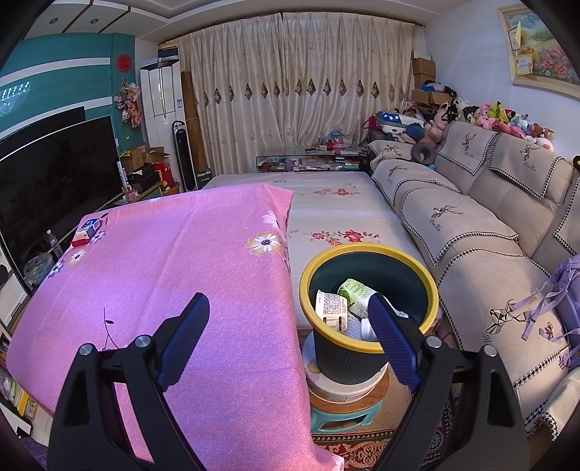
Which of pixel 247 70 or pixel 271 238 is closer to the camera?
pixel 271 238

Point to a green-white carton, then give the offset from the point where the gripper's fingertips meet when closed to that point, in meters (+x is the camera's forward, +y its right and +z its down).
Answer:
(357,294), offset (0.268, 0.130, 0.072)

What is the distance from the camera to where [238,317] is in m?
0.249

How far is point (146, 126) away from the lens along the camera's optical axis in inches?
78.20

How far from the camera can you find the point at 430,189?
3.772 feet

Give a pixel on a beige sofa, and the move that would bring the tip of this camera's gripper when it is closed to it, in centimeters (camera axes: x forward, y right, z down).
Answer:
(471,225), offset (63.9, 84.4, -9.2)

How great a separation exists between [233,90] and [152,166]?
53.65 inches

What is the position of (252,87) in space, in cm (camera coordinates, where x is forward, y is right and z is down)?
(230.9, -44.5, -186.2)

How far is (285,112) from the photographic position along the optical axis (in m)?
2.504

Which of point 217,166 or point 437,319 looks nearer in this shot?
point 437,319

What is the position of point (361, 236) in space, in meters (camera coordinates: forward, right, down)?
(1.279, 0.434, -0.005)

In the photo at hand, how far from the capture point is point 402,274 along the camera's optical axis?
38.5 centimetres

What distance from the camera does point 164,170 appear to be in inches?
83.37

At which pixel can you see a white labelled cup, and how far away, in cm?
(331, 311), 35.1 cm

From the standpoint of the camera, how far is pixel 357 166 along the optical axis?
7.660ft

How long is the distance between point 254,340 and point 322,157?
2524 mm

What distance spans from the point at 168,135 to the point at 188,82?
2.644 feet

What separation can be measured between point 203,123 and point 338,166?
1.840 m

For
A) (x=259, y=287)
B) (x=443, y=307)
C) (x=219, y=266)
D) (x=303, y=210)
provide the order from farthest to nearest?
(x=303, y=210)
(x=443, y=307)
(x=219, y=266)
(x=259, y=287)

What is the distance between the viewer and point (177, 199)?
51.6 centimetres
